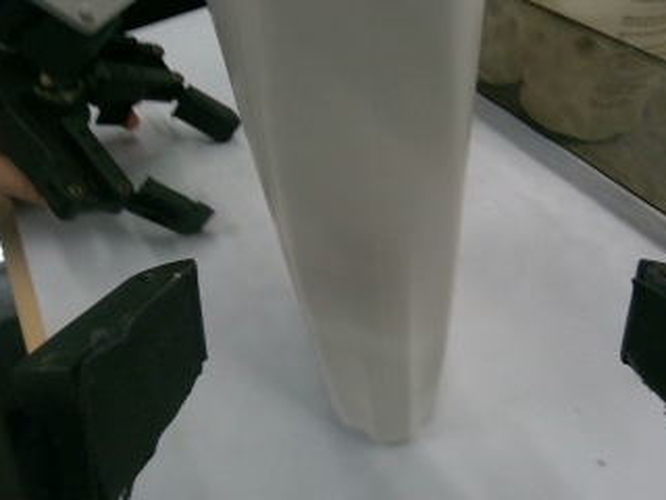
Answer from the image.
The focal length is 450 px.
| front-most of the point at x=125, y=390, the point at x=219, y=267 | The point at x=125, y=390. |
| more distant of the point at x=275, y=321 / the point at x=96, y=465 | The point at x=275, y=321. |
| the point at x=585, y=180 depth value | 260 millimeters. |
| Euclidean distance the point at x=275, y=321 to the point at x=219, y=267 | 50 millimeters. |
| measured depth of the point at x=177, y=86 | 297 millimeters. |
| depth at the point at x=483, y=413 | 188 millimeters. |
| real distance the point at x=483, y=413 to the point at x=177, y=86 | 262 millimeters. |
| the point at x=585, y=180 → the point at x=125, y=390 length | 272 millimeters. |
